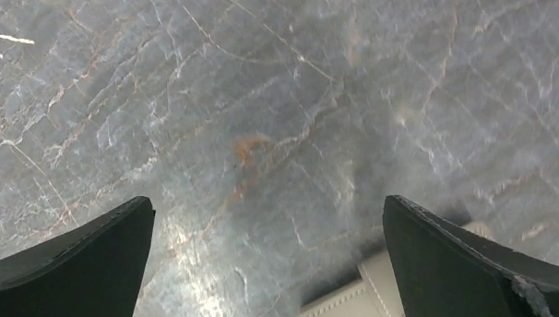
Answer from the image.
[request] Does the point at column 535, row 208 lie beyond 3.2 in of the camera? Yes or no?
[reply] Yes.
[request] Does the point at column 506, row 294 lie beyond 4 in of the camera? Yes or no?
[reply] No.
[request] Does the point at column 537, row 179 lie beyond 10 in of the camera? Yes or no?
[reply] No.
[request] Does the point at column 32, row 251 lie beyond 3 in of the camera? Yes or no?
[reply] Yes.
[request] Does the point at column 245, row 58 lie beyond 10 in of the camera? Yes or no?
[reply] No.
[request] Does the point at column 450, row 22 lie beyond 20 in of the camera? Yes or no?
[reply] No.
